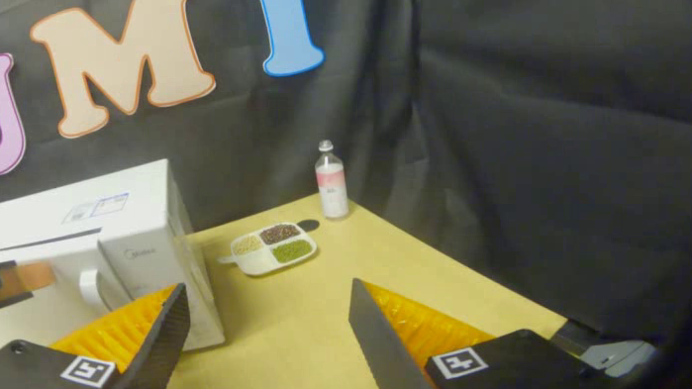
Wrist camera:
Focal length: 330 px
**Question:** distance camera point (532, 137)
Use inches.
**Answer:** About 26.5 in from the camera.

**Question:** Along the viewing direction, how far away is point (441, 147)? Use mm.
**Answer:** Roughly 932 mm from the viewpoint.

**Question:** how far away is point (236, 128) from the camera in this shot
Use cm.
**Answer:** Somewhere near 66.5 cm.

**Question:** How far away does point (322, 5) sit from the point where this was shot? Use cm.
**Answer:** Somewhere near 64.2 cm.

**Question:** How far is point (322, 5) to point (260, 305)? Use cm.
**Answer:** Roughly 75.3 cm in a straight line.

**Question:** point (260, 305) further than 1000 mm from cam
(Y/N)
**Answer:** N

